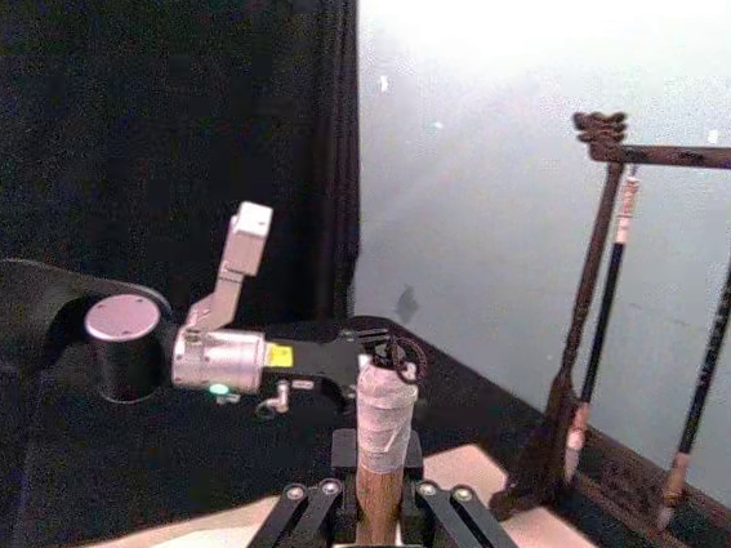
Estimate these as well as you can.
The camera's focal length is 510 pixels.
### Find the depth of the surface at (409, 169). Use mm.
946

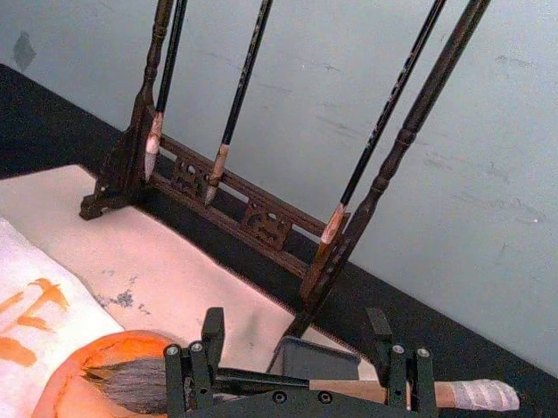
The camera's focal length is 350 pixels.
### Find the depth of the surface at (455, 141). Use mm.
391

